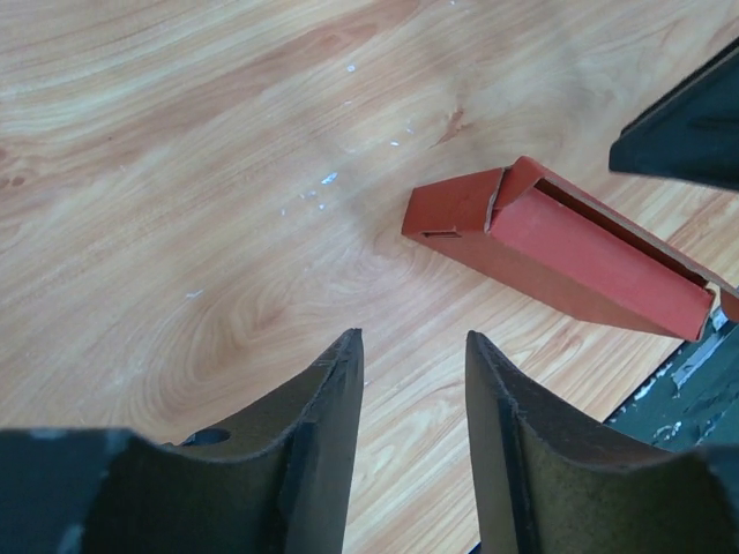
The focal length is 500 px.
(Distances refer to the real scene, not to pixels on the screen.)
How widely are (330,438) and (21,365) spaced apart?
16.8 cm

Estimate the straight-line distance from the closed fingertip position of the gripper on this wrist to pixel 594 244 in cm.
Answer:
8.7

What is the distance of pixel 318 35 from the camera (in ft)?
0.766

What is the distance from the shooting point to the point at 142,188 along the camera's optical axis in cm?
21.3

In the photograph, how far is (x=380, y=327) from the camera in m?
0.249

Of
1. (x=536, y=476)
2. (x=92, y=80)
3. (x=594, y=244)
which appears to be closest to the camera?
(x=536, y=476)

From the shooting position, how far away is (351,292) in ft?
0.797

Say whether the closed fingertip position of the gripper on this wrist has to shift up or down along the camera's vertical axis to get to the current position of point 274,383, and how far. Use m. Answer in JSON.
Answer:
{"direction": "down", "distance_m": 0.030}

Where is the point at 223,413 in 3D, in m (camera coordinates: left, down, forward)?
(0.064, 0.060, 0.226)

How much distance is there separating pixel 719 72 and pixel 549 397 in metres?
0.148

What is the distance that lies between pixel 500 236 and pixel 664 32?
24.0 cm

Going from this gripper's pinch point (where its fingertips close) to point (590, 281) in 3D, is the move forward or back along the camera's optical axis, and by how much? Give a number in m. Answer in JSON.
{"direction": "forward", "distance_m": 0.040}

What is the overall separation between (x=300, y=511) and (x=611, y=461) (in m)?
0.041

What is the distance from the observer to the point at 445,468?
0.863ft

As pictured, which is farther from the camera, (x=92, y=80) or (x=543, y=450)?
(x=92, y=80)

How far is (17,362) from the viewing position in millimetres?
201

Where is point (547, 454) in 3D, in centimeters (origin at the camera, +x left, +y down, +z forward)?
(-2.2, 2.2, 6.0)

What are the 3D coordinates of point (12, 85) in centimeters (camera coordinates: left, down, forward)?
(13.2, -7.1, 19.7)

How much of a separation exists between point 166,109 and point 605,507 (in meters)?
0.219

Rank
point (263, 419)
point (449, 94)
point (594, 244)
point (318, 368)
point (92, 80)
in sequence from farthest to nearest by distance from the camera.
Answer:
point (449, 94)
point (92, 80)
point (594, 244)
point (318, 368)
point (263, 419)

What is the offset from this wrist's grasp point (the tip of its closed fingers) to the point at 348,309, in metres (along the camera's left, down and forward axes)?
(0.023, -0.003, 0.094)

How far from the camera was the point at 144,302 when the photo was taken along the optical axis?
0.214m

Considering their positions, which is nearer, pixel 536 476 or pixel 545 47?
pixel 536 476

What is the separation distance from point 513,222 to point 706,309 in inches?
4.11

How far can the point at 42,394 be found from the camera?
20.4cm

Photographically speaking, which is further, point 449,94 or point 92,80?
point 449,94

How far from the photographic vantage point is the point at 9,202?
19.8 centimetres
